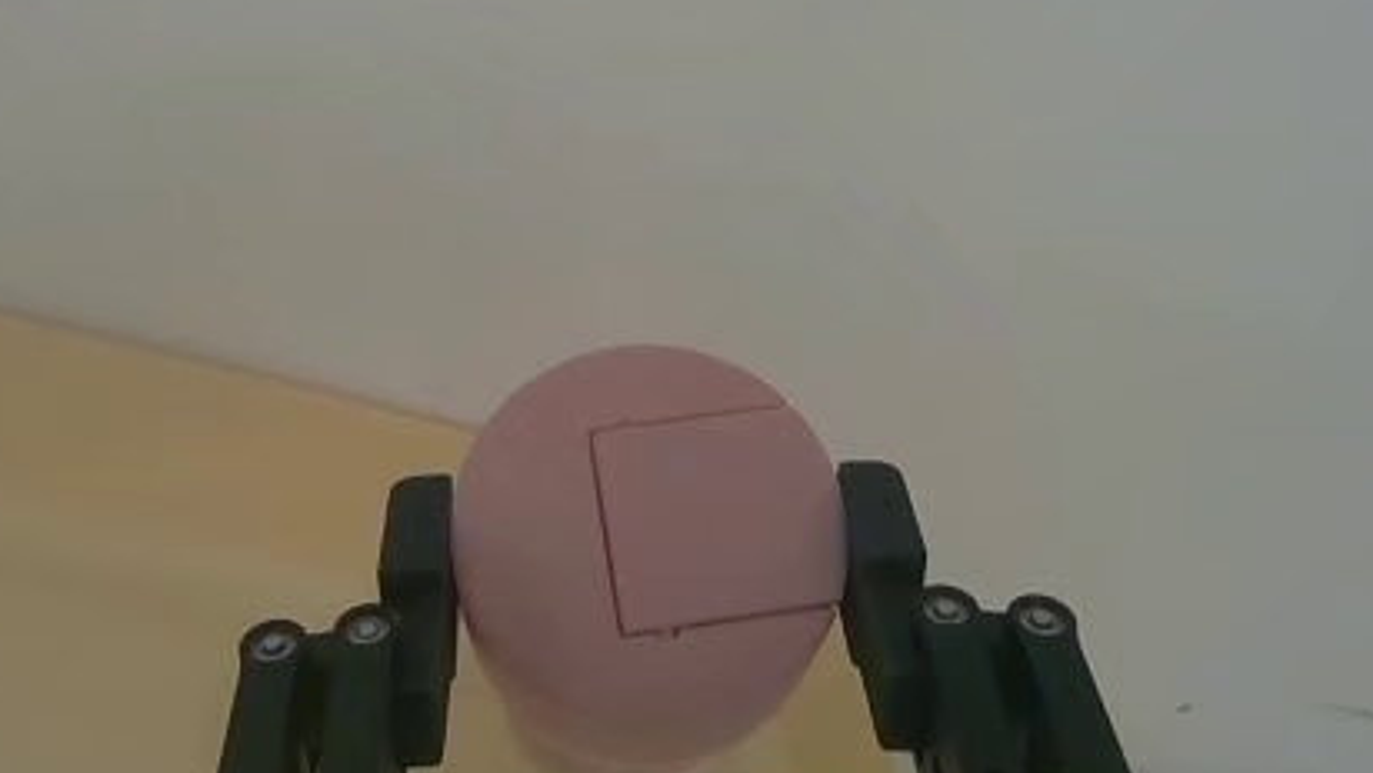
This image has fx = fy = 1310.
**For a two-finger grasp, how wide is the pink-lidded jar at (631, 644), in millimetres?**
48

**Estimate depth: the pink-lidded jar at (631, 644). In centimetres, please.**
15.7

